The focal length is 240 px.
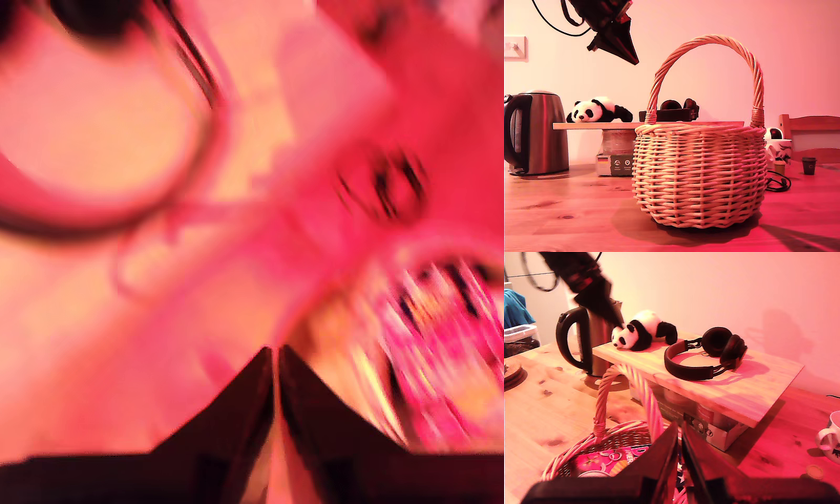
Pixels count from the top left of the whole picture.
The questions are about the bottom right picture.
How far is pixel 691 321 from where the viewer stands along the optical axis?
0.87m

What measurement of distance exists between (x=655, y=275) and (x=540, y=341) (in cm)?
70.8

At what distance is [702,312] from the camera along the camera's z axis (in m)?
0.84

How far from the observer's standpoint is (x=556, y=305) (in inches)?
64.04

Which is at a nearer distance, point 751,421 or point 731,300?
point 751,421

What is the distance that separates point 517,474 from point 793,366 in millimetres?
628

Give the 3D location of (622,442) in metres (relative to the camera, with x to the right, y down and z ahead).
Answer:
(-0.086, 0.106, 0.395)

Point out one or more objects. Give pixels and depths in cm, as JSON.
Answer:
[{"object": "panda toy", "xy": [641, 330], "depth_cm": 64.3}, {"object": "wicker basket", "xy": [617, 435], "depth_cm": 39.1}, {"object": "shelf", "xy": [756, 388], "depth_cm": 47.6}]

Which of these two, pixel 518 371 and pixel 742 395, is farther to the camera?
pixel 518 371

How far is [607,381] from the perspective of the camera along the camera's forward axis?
31.0 centimetres

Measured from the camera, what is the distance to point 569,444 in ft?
1.73

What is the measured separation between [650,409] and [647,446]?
17.9 centimetres

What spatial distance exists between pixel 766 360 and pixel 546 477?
20.08 inches

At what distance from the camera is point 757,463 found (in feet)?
1.61

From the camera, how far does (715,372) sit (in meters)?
0.51

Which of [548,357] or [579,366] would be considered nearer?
[579,366]

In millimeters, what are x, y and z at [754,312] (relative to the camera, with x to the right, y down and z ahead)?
(247, -205, 749)

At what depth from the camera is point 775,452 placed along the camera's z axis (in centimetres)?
52.0
